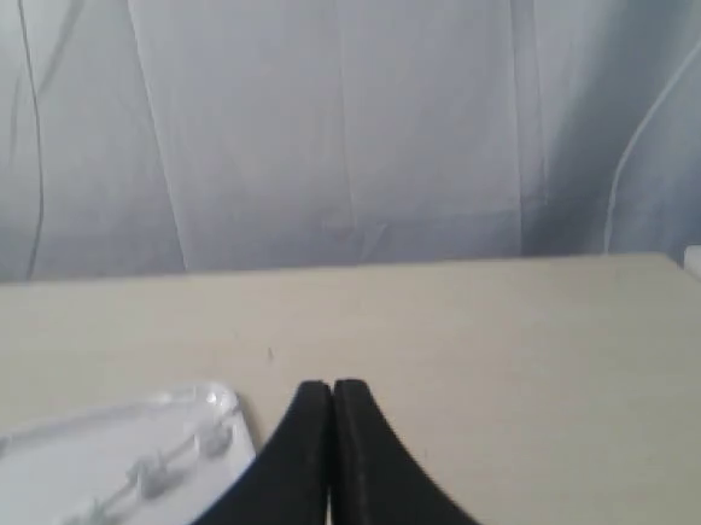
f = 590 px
> What horizontal-and-vertical displacement aligns the gripper with the tray at (x=30, y=477), in m? Just the number. Use signs: + is left and down.
[0.214, 0.220]
> What is the forward (approach-axis) distance from the jaw tips to the tray at (x=30, y=477), in m? Just the number.
0.249
